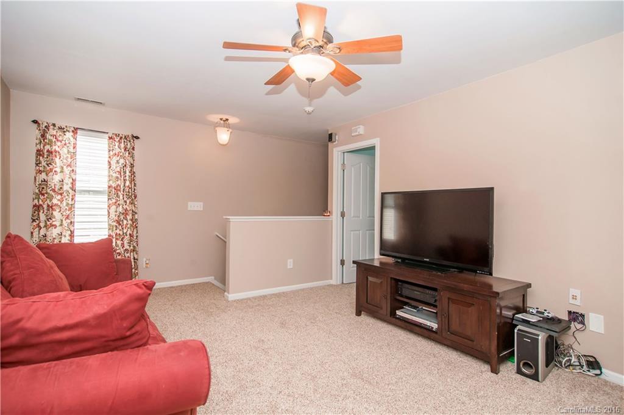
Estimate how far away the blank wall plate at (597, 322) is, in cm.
212.8
